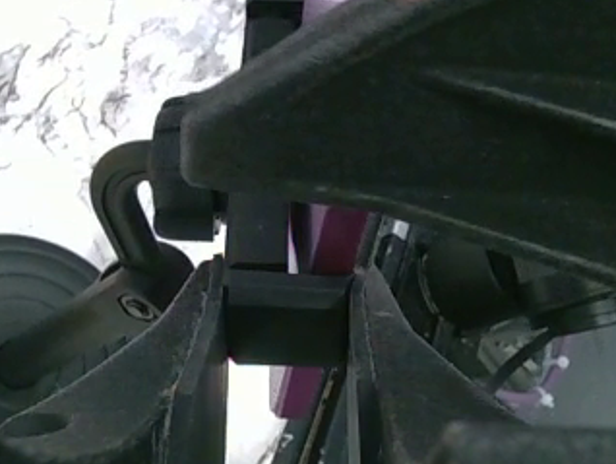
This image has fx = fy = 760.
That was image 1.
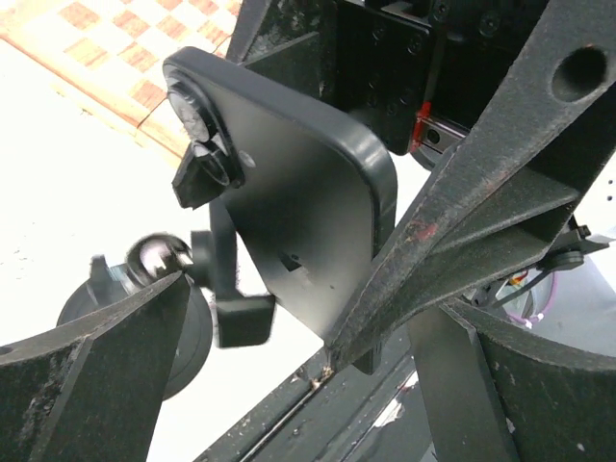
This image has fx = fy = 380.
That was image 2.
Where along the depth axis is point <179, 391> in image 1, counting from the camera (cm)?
The depth is 9.0 cm.
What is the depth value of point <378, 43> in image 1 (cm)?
About 8.9 cm from the camera.
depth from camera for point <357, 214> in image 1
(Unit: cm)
Maybe 12.9 cm.
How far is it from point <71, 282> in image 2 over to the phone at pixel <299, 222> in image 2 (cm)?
Best guess: 26.6 cm.
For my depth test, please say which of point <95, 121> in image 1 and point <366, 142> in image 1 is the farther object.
Point <95, 121> in image 1 sits farther back.
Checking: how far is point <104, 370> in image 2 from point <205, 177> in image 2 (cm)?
roughly 6.8 cm
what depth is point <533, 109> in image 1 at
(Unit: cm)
That's 9.3 cm.
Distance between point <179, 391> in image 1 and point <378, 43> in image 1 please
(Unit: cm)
My estimate is 4.7 cm.
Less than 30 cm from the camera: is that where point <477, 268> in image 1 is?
No.
